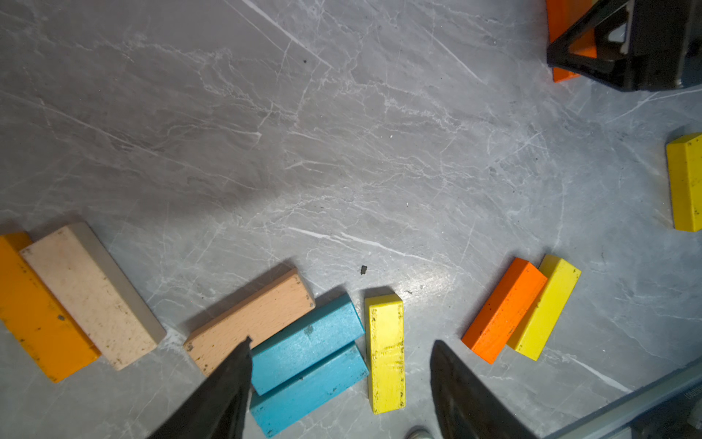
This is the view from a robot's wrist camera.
the tan wooden block from gripper fingertips ... 10.4 centimetres
